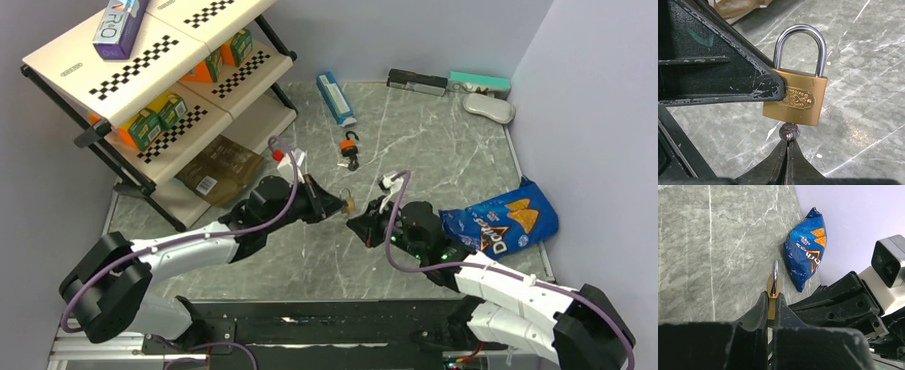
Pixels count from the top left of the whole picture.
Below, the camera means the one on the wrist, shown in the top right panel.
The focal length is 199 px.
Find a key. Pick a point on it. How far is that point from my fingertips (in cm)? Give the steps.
Where the fingertips would meet: at (788, 144), depth ≈ 14.9 cm
Key: at (789, 131), depth ≈ 13.9 cm
Forward = object depth − fingertip depth = 13.9 − 14.9 = -1.0 cm
Right of the fingertips ≈ 0.1 cm
Down from the fingertips ≈ -1.0 cm
Straight-line distance = √(forward² + right² + down²) = √((-1.0)² + 0.1² + (-1.0)²) = 1.4 cm
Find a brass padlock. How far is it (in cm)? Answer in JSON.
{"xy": [794, 100], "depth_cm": 12.0}
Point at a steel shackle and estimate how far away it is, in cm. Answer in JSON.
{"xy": [798, 45], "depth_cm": 34.3}
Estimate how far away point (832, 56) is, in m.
0.308
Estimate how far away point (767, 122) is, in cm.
32.0
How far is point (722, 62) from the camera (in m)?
0.112
